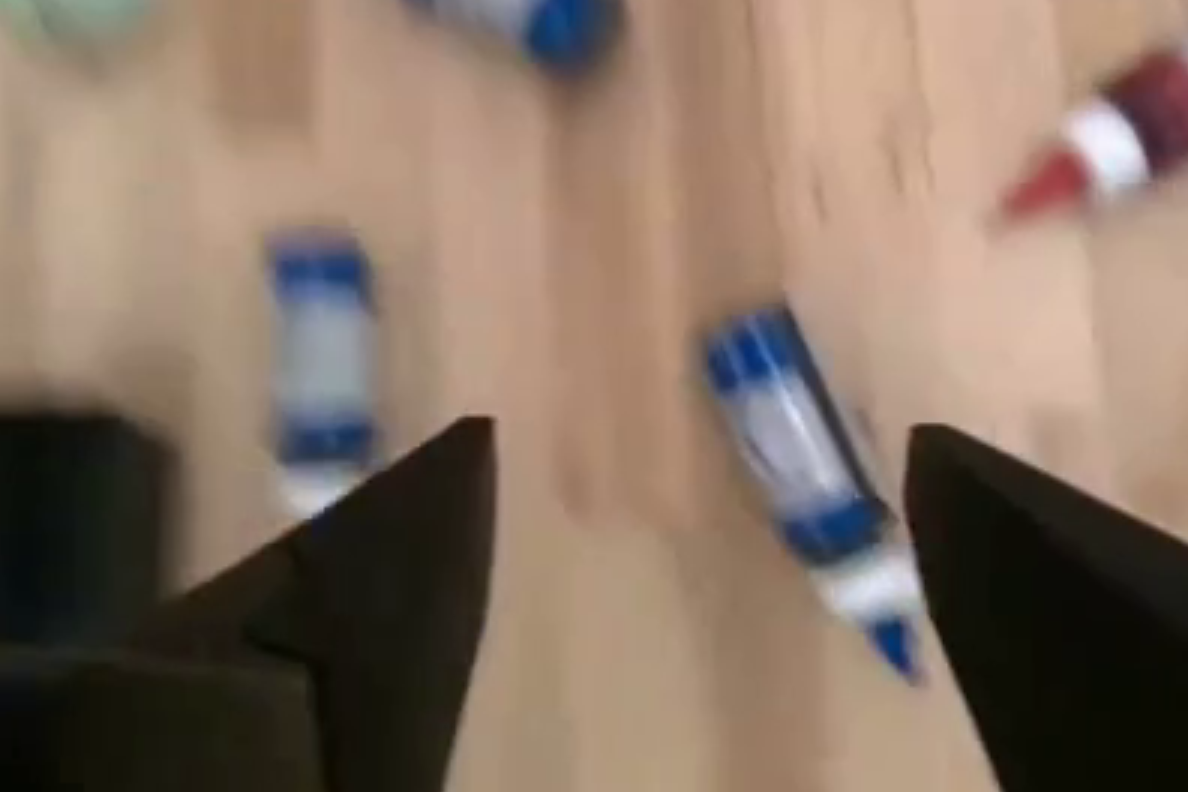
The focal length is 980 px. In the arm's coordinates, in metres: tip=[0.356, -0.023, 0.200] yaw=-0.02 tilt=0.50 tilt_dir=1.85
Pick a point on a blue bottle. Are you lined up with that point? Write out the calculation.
Blue bottle: at (763, 370)
Spot straight below the gripper: (746, 433)
Error right in the picture ≈ 0.006 m
Error up in the picture ≈ 0.019 m
Picture right, in the arm's axes = (cos(yaw), sin(yaw)) = (cos(-0.02), sin(-0.02)) = (1.000, -0.020)
Picture up, in the arm's axes = (-sin(yaw), cos(yaw)) = (0.020, 1.000)
Move = error right × picture right + error up × picture up = 0.006 × (1.000, -0.020) + 0.019 × (0.020, 1.000) = (0.006, 0.019) m
Target = tip + move = (0.356, -0.023) + (0.006, 0.019) = (0.362, -0.004) m
Length of the move = √(0.006² + 0.019²) = 0.01992 m
Lined up (within 0.02 m)? 0.01992 < 0.02, so yes
